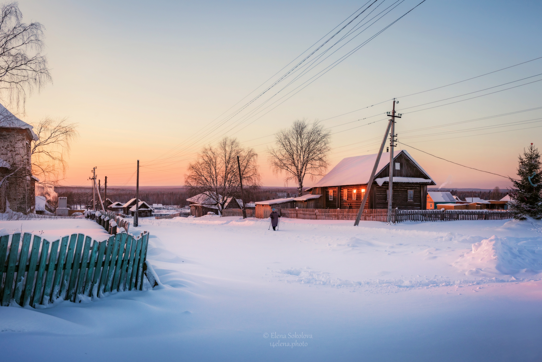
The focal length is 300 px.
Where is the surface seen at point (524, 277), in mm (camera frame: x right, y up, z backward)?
(6295, -2400, -7461)

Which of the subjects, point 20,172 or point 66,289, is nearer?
point 66,289

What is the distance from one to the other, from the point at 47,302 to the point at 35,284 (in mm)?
316

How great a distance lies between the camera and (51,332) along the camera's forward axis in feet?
11.4

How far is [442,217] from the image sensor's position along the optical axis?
26656mm

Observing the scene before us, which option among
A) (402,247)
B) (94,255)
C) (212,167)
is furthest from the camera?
(212,167)

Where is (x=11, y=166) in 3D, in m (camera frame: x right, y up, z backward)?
(-18.79, 1.05, -21.75)

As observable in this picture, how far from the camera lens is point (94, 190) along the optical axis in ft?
179

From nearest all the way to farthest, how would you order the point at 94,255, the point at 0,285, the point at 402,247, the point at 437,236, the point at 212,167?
the point at 0,285 < the point at 94,255 < the point at 402,247 < the point at 437,236 < the point at 212,167

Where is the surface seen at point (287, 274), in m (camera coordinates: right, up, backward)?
(0.44, -2.52, -8.17)

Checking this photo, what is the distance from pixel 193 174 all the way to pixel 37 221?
108 feet

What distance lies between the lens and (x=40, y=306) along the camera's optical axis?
14.0 feet

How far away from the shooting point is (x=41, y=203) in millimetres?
53031

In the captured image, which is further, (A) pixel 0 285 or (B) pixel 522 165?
(B) pixel 522 165

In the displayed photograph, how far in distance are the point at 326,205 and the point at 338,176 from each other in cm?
443

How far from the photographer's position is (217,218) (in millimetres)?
43875

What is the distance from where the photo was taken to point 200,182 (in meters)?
50.4

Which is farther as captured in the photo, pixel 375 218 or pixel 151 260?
pixel 375 218

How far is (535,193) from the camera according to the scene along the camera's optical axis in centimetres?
2284

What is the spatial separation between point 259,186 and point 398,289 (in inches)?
1837

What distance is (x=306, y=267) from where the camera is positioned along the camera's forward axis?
8914 mm

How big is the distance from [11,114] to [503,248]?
20219mm

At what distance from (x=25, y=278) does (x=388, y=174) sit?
110ft
